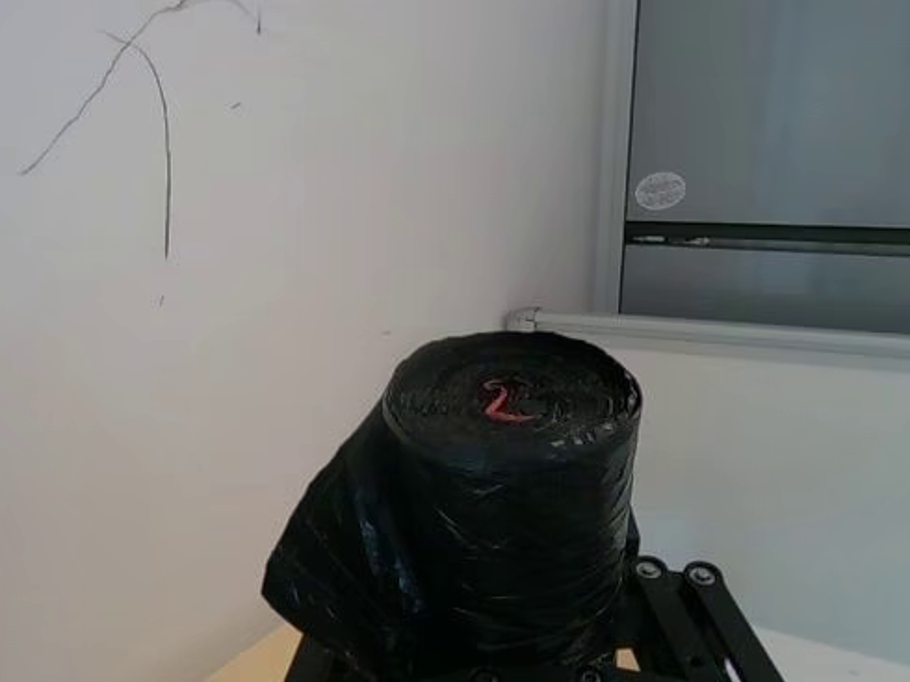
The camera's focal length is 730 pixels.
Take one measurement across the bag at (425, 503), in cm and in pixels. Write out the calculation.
Actual span ≈ 5.6 cm
Endpoints: (307, 492), (629, 524)
Span in pixels = √((629 - 307)² + (524 - 492)²) = 324 px
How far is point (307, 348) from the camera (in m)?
0.496
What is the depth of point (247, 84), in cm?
41.5
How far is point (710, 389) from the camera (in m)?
0.644
